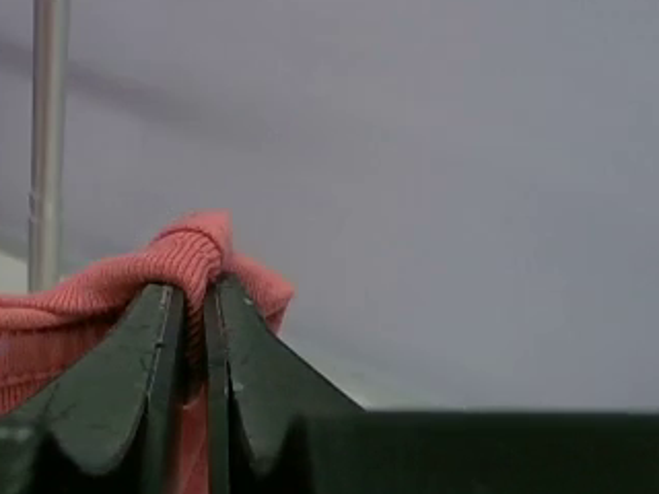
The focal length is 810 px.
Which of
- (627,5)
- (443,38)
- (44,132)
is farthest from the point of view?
(443,38)

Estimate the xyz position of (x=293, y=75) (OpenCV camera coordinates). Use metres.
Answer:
(-0.029, -0.137, 0.640)

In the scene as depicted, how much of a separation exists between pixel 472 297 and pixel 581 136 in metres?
0.192

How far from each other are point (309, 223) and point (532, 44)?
0.832ft

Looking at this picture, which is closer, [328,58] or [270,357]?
[270,357]

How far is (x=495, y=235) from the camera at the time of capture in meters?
0.709

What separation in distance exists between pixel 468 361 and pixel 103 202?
38.4cm

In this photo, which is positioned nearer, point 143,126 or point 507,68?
point 507,68

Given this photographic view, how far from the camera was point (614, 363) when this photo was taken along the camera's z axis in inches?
30.78

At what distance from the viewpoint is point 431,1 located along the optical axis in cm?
57.8

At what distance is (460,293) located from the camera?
0.762m

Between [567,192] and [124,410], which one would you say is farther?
[567,192]

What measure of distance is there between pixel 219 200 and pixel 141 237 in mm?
109

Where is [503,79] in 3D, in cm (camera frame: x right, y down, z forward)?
(12.5, -12.3, 61.0)

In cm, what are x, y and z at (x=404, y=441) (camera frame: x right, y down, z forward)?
(0.3, 0.8, 3.6)

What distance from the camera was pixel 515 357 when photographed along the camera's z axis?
803mm

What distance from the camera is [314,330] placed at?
83.6 cm

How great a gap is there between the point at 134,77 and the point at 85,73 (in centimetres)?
4.8

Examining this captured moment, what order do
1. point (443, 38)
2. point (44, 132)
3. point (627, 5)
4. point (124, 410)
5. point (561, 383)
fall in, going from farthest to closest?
point (561, 383)
point (443, 38)
point (627, 5)
point (44, 132)
point (124, 410)

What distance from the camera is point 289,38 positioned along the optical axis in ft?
2.029

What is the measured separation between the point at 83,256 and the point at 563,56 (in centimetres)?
51.0

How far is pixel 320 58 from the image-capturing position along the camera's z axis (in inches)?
24.69

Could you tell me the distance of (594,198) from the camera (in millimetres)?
666
